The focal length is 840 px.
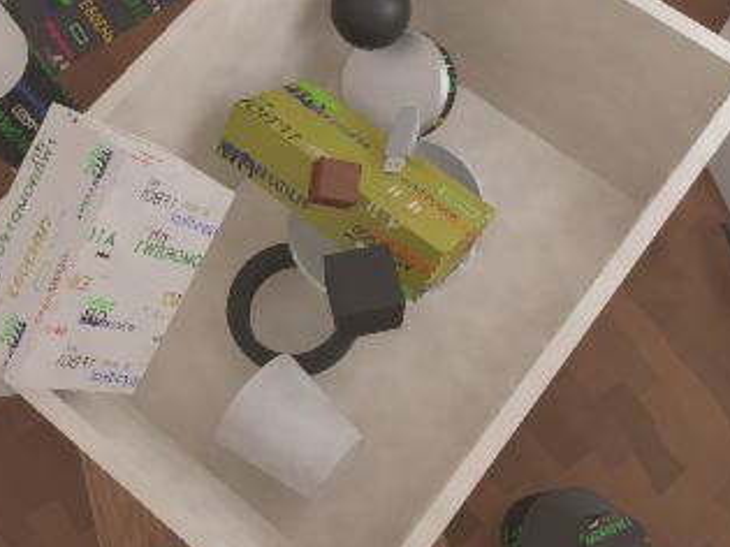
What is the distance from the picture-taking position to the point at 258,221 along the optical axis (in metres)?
0.692

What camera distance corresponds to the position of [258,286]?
673mm

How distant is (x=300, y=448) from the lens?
1.830 feet

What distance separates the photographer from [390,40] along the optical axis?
0.569m

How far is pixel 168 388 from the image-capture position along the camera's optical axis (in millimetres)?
657

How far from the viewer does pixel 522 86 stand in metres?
0.652

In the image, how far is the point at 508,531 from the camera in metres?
0.570

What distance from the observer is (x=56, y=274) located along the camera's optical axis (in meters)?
0.410

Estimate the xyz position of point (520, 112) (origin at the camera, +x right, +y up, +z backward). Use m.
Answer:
(0.129, 0.134, -0.689)

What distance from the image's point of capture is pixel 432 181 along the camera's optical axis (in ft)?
1.880
